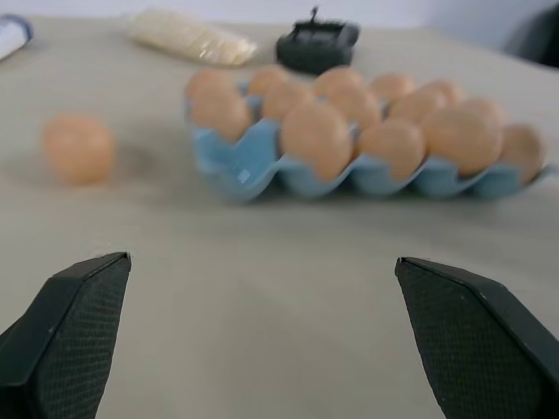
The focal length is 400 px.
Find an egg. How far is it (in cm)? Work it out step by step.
Pixel: (78, 149)
Edges: (41, 149), (115, 149)
Size in pixels = 115 − 41 = 74 px
Real size ≈ 4.2 cm
Depth = focal length × real size ÷ size in pixels = 400 × 4.2 ÷ 74 = 22.7 cm
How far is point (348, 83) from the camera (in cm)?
27.1
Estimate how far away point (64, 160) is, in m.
0.221
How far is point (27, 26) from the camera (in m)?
0.437
